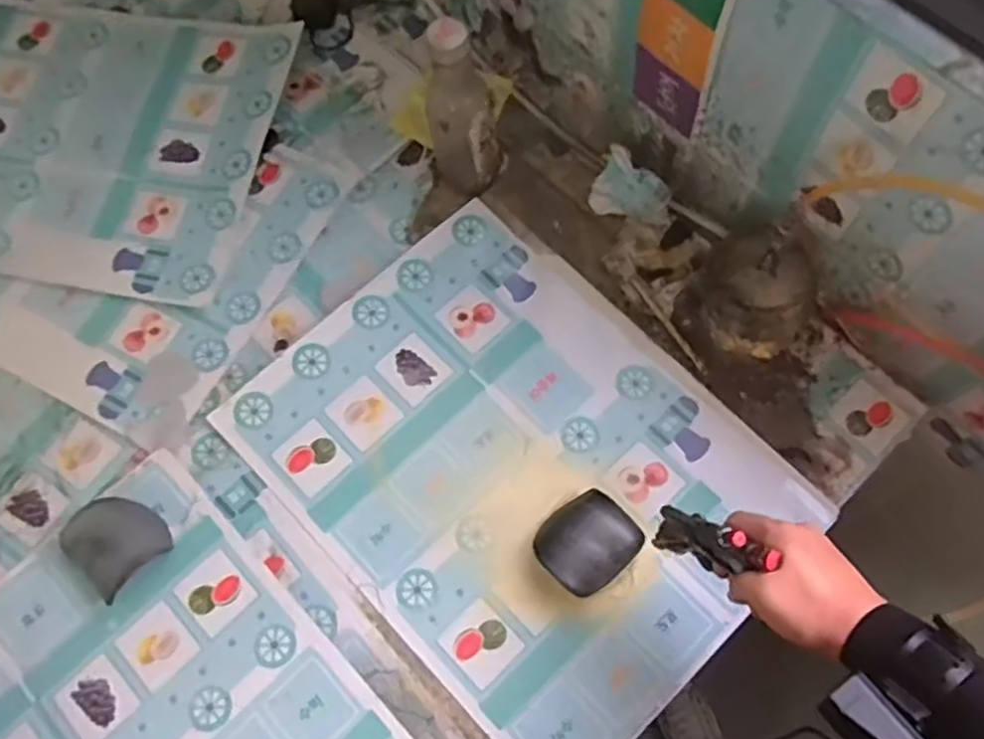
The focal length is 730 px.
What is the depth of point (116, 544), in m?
0.699
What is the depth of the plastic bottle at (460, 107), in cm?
77.3
